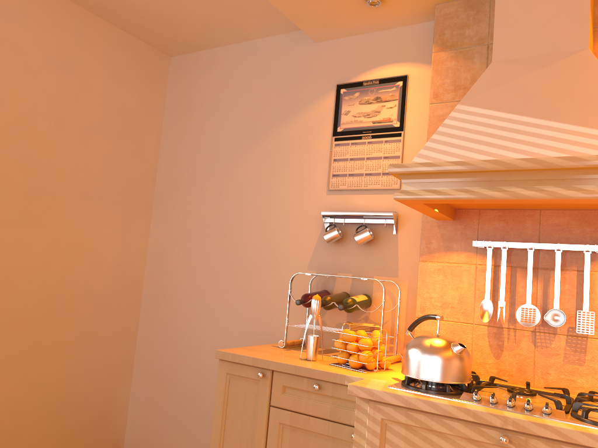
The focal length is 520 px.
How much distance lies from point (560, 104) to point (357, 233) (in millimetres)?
1137

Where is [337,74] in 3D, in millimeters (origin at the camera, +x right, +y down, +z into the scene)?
(219, -840, 2916)

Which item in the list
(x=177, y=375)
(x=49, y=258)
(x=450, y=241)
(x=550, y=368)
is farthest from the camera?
(x=177, y=375)

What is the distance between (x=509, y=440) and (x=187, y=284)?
2.21 meters

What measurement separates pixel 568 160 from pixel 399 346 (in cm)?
126

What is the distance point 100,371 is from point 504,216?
2525 millimetres

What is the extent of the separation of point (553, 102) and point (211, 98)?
2195 mm

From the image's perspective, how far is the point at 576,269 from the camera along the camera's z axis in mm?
2037

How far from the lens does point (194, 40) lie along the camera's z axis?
132 inches

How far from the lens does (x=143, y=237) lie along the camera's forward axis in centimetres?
349

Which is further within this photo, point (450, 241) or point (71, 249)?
point (71, 249)

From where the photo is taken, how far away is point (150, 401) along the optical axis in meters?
3.32

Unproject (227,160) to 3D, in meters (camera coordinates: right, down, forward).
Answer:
(-0.45, -0.40, 3.26)

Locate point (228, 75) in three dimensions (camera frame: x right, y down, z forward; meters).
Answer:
(-0.46, -0.96, 3.35)

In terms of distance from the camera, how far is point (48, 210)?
9.53 feet

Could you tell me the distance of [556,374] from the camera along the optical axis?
2.02 metres

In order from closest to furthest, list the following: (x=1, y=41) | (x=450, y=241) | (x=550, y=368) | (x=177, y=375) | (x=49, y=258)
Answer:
1. (x=550, y=368)
2. (x=450, y=241)
3. (x=1, y=41)
4. (x=49, y=258)
5. (x=177, y=375)

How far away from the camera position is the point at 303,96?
9.90 ft

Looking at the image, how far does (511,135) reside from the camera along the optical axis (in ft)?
5.93

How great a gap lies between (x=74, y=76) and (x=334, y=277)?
191 centimetres

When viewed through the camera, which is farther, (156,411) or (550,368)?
(156,411)

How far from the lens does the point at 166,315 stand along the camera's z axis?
3.35 m

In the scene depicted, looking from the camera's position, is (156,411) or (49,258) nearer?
(49,258)
